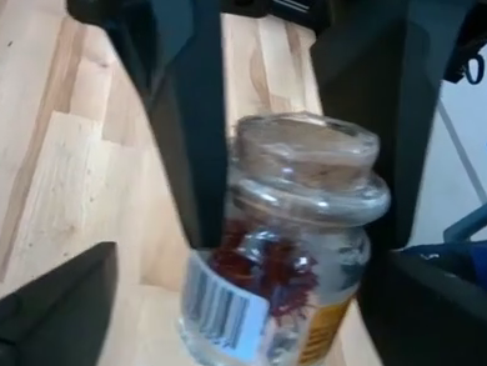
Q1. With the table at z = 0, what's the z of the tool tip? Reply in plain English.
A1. The fingertips are 18.1 centimetres off the table.

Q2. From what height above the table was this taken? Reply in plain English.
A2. The lens's height over the table is 27.1 centimetres.

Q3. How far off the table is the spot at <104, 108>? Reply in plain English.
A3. Relative to the table, the height of the spot at <104, 108> is 0.0 centimetres.

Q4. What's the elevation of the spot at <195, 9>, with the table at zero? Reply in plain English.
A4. Measured up from the table, the spot at <195, 9> is at 23.0 centimetres.

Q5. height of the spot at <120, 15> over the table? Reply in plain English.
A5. Relative to the table, the height of the spot at <120, 15> is 20.7 centimetres.

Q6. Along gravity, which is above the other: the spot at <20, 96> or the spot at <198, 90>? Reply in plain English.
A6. Of the spot at <20, 96> and the spot at <198, 90>, the spot at <198, 90> is higher.

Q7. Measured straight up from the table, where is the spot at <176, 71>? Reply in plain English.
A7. Measured up from the table, the spot at <176, 71> is at 22.3 centimetres.

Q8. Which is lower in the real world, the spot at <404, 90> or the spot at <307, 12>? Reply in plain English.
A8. The one that's lower is the spot at <307, 12>.

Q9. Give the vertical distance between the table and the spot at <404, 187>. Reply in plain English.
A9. Relative to the table, the height of the spot at <404, 187> is 21.9 centimetres.

